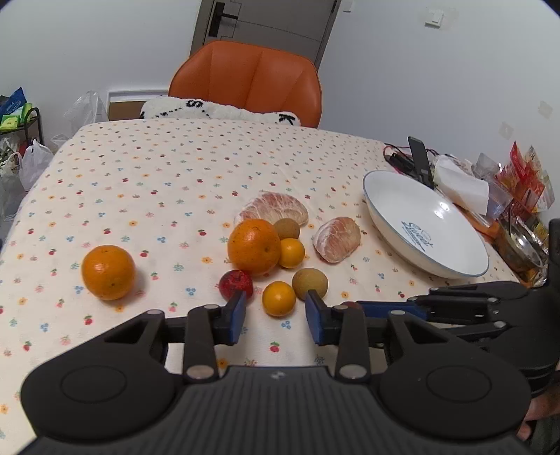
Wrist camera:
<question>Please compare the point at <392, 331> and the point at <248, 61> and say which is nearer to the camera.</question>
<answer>The point at <392, 331> is the nearer one.</answer>
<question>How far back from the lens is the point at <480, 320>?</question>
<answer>It's roughly 13.1 cm from the lens.</answer>
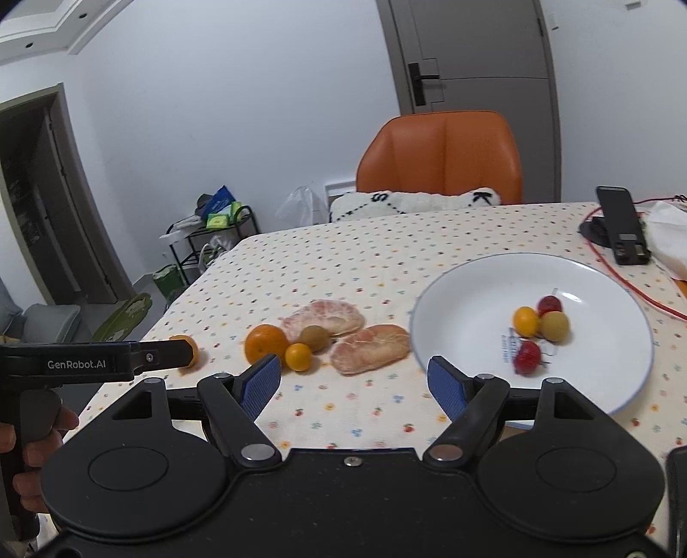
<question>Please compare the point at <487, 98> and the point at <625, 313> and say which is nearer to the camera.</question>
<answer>The point at <625, 313> is the nearer one.</answer>
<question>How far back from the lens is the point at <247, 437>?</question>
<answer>It's roughly 6.1 cm from the lens.</answer>
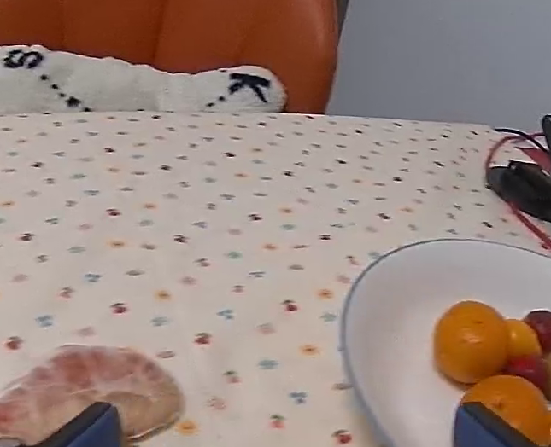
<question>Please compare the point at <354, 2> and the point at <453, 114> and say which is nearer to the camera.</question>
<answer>The point at <453, 114> is the nearer one.</answer>
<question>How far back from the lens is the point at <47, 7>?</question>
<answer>It's roughly 75.0 cm from the lens.</answer>
